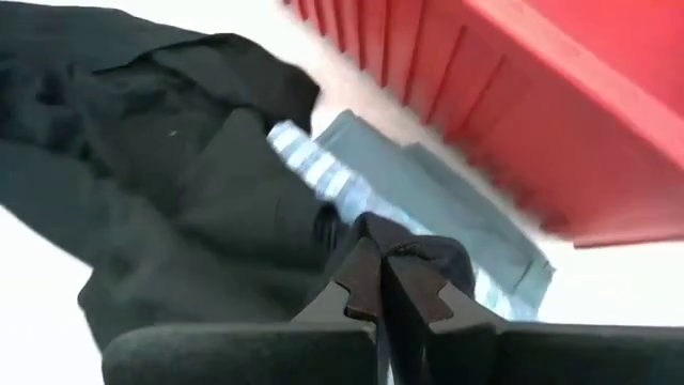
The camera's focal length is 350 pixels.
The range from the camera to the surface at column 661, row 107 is 15.6 centimeters.
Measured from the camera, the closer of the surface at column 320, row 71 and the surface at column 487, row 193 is the surface at column 487, row 193.
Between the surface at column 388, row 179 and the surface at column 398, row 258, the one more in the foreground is the surface at column 398, row 258.
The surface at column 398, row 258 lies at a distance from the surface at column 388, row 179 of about 26.7 centimeters.
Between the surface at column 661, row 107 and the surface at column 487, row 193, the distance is 20.8 centimeters.
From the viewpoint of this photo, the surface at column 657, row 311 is 33.1 centimeters away.
